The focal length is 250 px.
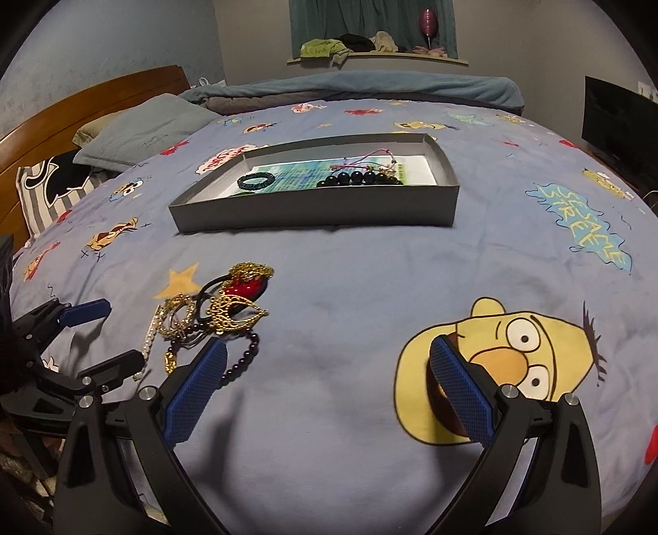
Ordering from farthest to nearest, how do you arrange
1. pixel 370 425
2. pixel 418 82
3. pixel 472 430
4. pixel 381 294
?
pixel 418 82
pixel 381 294
pixel 370 425
pixel 472 430

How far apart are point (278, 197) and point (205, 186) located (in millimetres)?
172

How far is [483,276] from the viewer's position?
0.141m

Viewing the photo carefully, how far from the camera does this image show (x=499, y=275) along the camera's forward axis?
138 mm

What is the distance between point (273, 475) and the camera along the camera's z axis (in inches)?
3.55

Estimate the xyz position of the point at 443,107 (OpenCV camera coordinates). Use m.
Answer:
(0.443, -0.609, 0.733)

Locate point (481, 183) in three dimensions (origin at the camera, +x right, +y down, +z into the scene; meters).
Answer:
(0.180, -0.100, 0.241)

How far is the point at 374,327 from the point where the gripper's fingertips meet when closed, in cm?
2.7

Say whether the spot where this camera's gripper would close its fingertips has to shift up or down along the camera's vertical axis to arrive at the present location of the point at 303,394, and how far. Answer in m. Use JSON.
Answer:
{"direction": "down", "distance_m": 0.028}

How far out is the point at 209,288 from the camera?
7.25 inches

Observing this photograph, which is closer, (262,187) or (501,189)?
(501,189)

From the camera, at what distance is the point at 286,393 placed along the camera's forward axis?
12.0 cm

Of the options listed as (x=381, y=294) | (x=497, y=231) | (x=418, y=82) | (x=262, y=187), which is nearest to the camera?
(x=381, y=294)

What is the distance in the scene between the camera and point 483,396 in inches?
2.46

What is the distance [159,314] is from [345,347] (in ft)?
0.505

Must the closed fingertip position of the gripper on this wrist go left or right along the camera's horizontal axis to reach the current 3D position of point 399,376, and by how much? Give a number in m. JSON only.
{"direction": "right", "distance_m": 0.036}

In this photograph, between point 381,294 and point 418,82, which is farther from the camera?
point 418,82

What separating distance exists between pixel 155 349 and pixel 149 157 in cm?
81.1

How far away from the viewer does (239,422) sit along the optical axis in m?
0.112

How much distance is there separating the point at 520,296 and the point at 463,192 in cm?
14.5

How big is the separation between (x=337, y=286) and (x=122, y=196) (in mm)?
597

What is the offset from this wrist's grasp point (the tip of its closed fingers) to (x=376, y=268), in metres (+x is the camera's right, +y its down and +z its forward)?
(0.032, -0.037, 0.034)

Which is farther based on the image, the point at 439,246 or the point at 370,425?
the point at 439,246

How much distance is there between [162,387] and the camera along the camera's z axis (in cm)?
6.7

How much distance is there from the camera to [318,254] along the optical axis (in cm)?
18.5

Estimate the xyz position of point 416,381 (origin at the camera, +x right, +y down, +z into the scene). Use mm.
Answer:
(45, 56, 112)

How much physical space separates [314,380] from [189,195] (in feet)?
0.895
